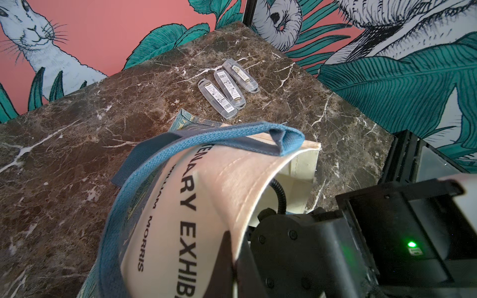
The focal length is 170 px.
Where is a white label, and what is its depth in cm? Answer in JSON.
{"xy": [211, 88], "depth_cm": 48.2}
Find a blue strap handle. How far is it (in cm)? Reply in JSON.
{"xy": [289, 138], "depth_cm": 11.5}
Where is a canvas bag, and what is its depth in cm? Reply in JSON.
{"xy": [194, 177], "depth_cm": 11.3}
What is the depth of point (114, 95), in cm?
42.5
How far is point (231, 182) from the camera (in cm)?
9.9
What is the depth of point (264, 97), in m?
0.53
